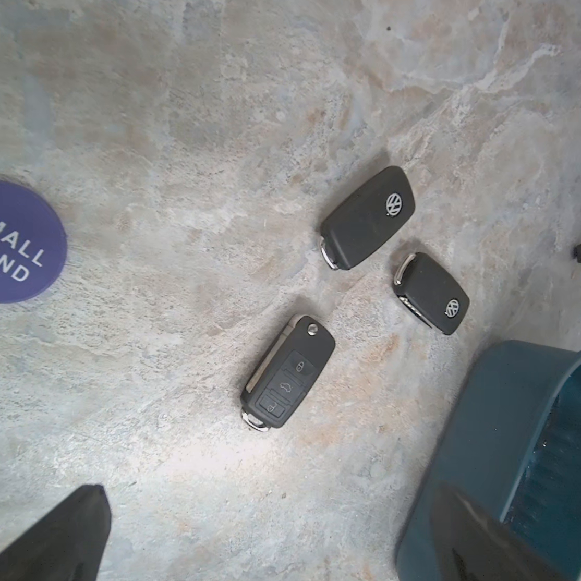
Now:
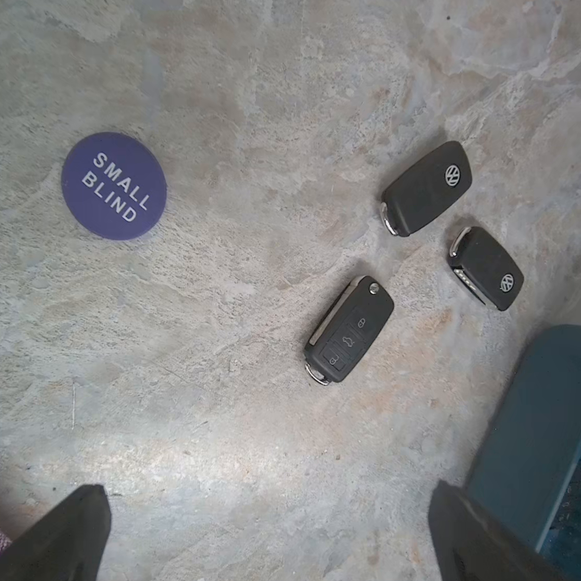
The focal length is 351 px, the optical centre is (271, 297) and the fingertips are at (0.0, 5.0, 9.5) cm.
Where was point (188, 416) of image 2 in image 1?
[113, 480]
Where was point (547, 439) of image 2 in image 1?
[496, 449]
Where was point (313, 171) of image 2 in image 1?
[242, 205]
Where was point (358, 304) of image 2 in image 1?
[296, 347]
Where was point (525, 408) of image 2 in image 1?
[471, 428]
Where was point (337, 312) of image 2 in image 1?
[275, 355]
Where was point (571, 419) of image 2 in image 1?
[518, 433]
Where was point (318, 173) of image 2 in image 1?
[249, 207]
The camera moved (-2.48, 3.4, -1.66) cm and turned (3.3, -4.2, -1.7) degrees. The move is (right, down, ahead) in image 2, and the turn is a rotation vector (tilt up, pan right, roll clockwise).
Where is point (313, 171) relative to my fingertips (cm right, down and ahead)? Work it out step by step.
Match in image 1: (242, 205)
Lens distortion: small
Without the rotation = (242, 205) rotated by (-3.3, 4.2, 1.7) degrees = (270, 226)
Shift in y = 226 - 171 = 55 px
Pixels from centre = 226 - 297 = -71 px
Depth = (focal length · move down - pixels from centre · move ahead) / shift = (351 · 3.4 - (-71) · (-1.66)) / 55 = (1193.4 - 117.86) / 55 = 1075.54 / 55 = 19.6 cm
Right of the camera ≈ 2.3 cm
Down from the camera ≈ -6.6 cm
From the fingertips = (right, down, depth) - fingertips = (2.3, -6.6, 19.6) - (0.0, 5.0, 9.5) = (2.3, -11.6, 10.1) cm
Between the fingers? no
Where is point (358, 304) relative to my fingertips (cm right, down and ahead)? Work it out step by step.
Match in image 1: (296, 347)
Lens distortion: small
Without the rotation = (296, 347) rotated by (-3.3, 4.2, 1.7) degrees = (321, 369)
Shift in y = 369 - 304 = 65 px
Pixels from centre = 369 - 297 = 72 px
Depth = (focal length · move down - pixels from centre · move ahead) / shift = (351 · 3.4 - 72 · (-1.66)) / 65 = (1193.4 - (-119.52)) / 65 = 1312.92 / 65 = 20.2 cm
Right of the camera = (x - centre x) · depth / focal length = (358 - 271) · 20.2 / 351 = 5.0 cm
Down from the camera = (y - centre y) · depth / focal length = (304 - 297) · 20.2 / 351 = 0.4 cm
From the fingertips = (right, down, depth) - fingertips = (5.0, 0.4, 20.2) - (0.0, 5.0, 9.5) = (5.0, -4.6, 10.7) cm
Between the fingers? no
